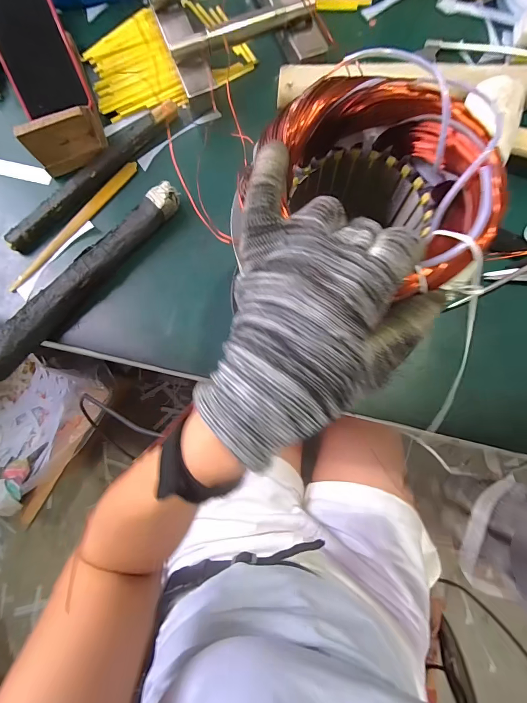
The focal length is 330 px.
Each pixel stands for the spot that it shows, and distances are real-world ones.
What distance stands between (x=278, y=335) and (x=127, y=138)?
38.6 centimetres

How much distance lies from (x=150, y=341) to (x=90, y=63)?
1.294 ft

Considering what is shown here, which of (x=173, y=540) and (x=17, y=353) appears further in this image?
(x=17, y=353)

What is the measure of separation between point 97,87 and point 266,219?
1.439 ft

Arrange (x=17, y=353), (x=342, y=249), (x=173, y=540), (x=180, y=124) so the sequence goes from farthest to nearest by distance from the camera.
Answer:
(x=180, y=124) → (x=17, y=353) → (x=173, y=540) → (x=342, y=249)

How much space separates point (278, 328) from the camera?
0.15 m

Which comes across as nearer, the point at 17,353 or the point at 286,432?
the point at 286,432

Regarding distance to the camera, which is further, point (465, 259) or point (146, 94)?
point (146, 94)

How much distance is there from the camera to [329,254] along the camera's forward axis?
15.3 centimetres

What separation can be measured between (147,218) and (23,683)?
15.00 inches

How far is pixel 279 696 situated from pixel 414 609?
31.5 cm

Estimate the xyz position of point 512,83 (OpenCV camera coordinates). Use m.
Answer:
(0.241, -0.264, 0.343)

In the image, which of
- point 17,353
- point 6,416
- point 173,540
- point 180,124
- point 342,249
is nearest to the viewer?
point 342,249

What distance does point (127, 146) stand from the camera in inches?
15.27

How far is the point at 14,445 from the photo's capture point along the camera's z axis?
788 mm

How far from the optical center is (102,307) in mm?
370

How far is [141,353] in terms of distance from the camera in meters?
0.38

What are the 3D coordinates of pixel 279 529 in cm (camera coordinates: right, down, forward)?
(1.8, 23.6, 45.9)

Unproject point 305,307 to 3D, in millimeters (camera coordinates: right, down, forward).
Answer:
(18, -20, 148)

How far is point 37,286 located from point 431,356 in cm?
44.7

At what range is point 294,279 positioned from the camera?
15.2 centimetres

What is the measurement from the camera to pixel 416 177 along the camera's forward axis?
222 mm

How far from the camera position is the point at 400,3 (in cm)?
43.0
